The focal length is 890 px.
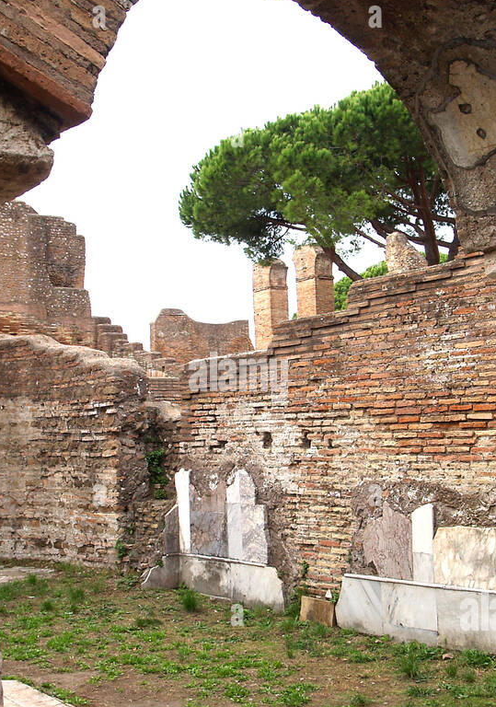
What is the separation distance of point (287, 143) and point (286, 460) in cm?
1329

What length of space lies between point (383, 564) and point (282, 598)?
4.93 feet

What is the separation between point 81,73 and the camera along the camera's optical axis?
2.74 metres

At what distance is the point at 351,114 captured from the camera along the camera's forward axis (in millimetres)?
21120

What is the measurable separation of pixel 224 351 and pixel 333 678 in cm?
1793

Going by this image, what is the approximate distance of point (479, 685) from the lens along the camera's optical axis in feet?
22.5

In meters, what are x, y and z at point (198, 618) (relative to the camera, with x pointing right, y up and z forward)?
(-0.56, -3.01, 9.94)

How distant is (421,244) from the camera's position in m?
21.8

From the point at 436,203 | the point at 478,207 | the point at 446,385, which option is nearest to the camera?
the point at 478,207

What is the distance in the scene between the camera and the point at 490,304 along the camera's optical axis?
27.6 feet

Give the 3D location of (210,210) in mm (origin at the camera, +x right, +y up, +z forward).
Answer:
(-1034, 3876, 24693)

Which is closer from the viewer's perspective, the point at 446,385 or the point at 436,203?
the point at 446,385

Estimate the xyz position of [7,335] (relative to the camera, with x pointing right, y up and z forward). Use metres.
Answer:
(-4.16, 0.30, 15.48)

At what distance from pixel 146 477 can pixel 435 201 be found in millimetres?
11855

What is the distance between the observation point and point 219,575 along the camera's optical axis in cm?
1099

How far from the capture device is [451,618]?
26.3 ft

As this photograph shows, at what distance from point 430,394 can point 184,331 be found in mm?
16216

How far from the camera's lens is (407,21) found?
4.25 meters

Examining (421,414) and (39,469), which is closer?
(421,414)

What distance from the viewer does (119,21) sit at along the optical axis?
2.85 meters

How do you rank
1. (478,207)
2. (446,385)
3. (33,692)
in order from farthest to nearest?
1. (446,385)
2. (33,692)
3. (478,207)

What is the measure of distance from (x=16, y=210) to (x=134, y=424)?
36.1ft

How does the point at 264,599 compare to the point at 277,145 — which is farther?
the point at 277,145
